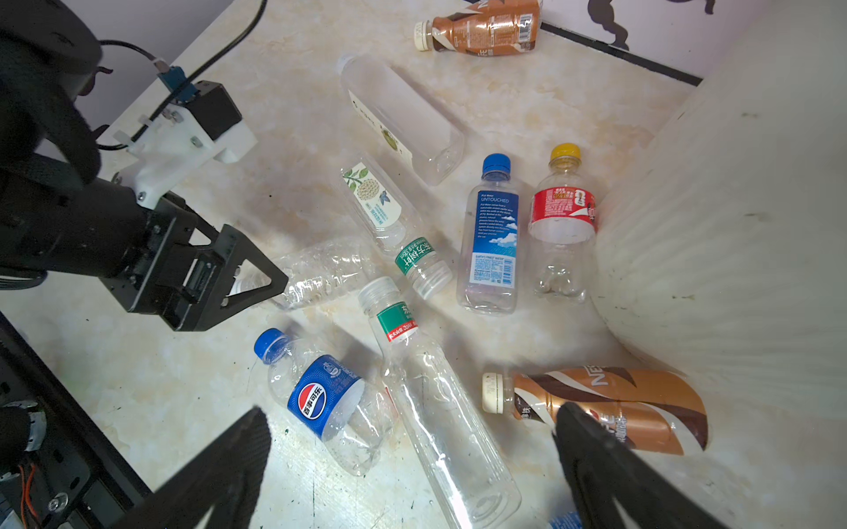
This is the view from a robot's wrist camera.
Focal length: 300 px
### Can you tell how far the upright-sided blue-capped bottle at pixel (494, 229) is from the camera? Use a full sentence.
The distance from the camera to the upright-sided blue-capped bottle at pixel (494, 229) is 28.6 cm.

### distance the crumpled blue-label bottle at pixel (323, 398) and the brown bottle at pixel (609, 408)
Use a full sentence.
From the crumpled blue-label bottle at pixel (323, 398) to the brown bottle at pixel (609, 408) it is 23.1 cm.

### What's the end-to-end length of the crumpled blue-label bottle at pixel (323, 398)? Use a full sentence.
Taking its longest dimension, the crumpled blue-label bottle at pixel (323, 398) measures about 15.5 cm.

